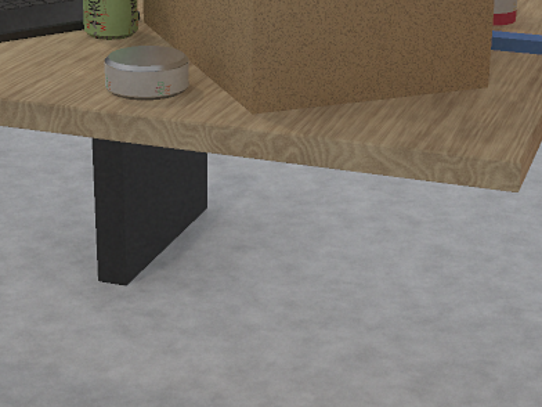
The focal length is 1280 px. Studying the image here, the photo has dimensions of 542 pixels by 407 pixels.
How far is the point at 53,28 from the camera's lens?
149.6cm

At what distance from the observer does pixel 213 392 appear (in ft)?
7.858

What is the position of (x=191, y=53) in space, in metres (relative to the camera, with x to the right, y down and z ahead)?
(-0.087, -0.163, 1.390)

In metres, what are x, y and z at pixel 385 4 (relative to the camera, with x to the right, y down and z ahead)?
(0.111, -0.193, 1.241)

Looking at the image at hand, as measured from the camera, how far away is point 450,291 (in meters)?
2.797

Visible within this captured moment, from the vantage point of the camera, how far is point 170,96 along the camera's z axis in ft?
4.181

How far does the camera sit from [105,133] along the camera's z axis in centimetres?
124.4

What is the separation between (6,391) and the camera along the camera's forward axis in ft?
7.854

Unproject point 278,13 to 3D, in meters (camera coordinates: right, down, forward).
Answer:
(0.007, -0.179, 1.203)

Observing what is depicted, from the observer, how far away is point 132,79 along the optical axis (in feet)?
4.125

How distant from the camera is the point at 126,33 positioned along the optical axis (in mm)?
1479

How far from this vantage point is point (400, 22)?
125.4 centimetres
